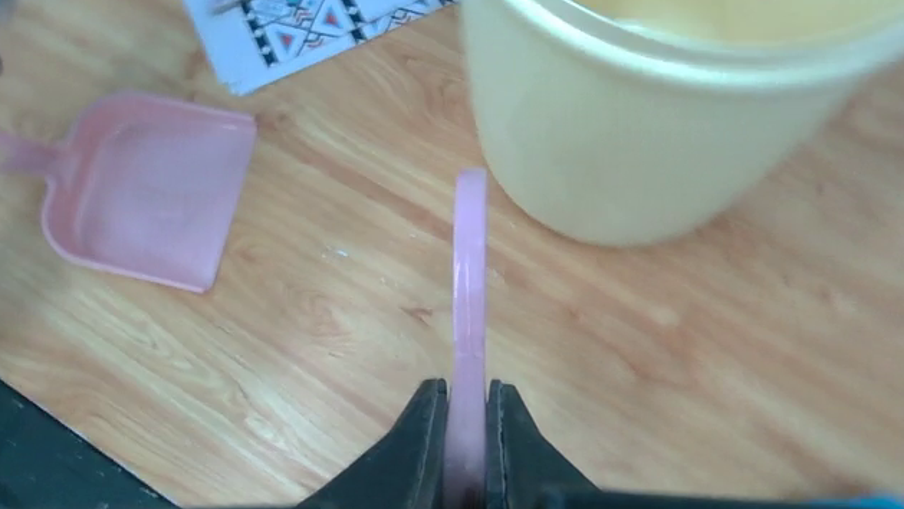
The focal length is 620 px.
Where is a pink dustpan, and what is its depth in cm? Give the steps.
Location: (145, 167)
Edges: (79, 263), (117, 93)
Apparent span = sqrt((117 - 79)^2 + (263 - 93)^2) = 174 px
Real span: about 14.2 cm
Depth = focal length * real span / apparent span = 620 * 14.2 / 174 = 50.6 cm
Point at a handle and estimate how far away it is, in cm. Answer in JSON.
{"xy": [28, 157], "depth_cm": 48.3}
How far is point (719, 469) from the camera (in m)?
0.415
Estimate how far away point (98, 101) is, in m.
0.490
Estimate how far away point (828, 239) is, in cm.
44.7
